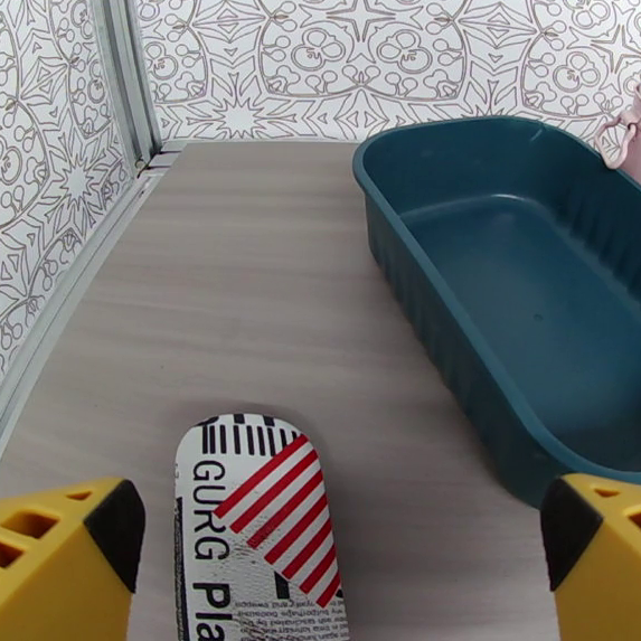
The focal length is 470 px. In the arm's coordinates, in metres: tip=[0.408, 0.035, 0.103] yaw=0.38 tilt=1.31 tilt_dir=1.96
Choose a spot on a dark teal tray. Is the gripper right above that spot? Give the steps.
Dark teal tray: pixel (590, 335)
Spot straight below the gripper: (337, 584)
Error right in the image ≈ 0.146 m
Error up in the image ≈ 0.124 m
Image right, in the arm's axes = (cos(yaw), sin(yaw)) = (cos(0.38), sin(0.38)) = (0.929, 0.371)
Image up, in the arm's axes = (-sin(yaw), cos(yaw)) = (-0.371, 0.929)
Move = error right · image right + error up · image up = 0.146 · (0.929, 0.371) + 0.124 · (-0.371, 0.929) = (0.090, 0.169) m
Goal = tip + move = (0.408, 0.035) + (0.090, 0.169) = (0.498, 0.204) m
Distance to move = √(0.090² + 0.169²) = 0.191 m
Lined up (within 0.02 m)? 0.191 ≥ 0.02, so no
